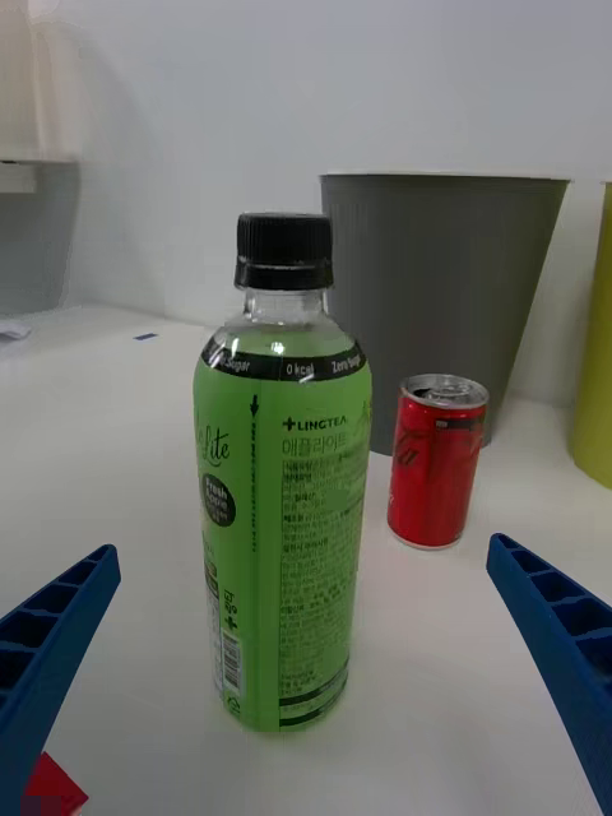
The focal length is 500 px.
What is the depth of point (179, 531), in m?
0.339
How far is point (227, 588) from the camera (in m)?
0.184
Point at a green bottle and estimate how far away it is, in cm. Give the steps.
Pixel: (284, 510)
Edge pixels: (198, 473), (366, 473)
Span in pixels = 366 - 198 = 168 px
True span ≈ 5.9 cm
Depth = focal length · true span / span in pixels = 500 · 5.9 / 168 = 17.6 cm
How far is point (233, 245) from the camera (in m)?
0.758
